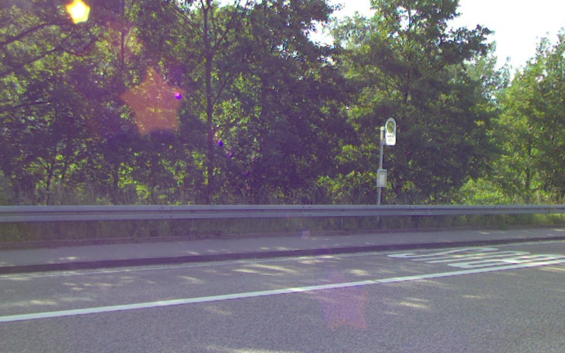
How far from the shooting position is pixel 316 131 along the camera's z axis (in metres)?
23.4

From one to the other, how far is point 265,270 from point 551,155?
921 inches

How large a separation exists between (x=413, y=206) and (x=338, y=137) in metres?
6.96

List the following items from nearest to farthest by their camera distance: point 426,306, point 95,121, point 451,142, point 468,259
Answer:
point 426,306 → point 468,259 → point 95,121 → point 451,142

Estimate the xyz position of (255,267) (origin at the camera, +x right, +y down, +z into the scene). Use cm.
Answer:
(-51, 162, 1072)

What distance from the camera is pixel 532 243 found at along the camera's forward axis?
1643 centimetres

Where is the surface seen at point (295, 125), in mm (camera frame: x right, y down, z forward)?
(437, -1647, 19490)

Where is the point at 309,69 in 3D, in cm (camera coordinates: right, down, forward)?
(88, -345, 1952)

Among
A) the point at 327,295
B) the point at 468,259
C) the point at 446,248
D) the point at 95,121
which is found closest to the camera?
the point at 327,295

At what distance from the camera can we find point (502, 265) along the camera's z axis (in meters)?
11.7

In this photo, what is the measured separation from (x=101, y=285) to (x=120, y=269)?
1.57m

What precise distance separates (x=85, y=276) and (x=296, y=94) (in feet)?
39.9

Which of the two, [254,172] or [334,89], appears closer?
[254,172]

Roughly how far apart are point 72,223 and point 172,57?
26.3 ft

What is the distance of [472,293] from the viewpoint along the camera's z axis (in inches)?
339

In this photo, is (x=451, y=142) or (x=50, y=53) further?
(x=50, y=53)

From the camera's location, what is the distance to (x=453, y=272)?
10636mm

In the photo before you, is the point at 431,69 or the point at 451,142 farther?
the point at 431,69

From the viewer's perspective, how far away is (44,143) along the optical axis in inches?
606

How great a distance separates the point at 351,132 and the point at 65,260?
12.2 m

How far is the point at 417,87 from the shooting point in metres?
19.6

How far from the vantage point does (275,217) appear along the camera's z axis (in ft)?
49.7

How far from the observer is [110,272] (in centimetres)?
974
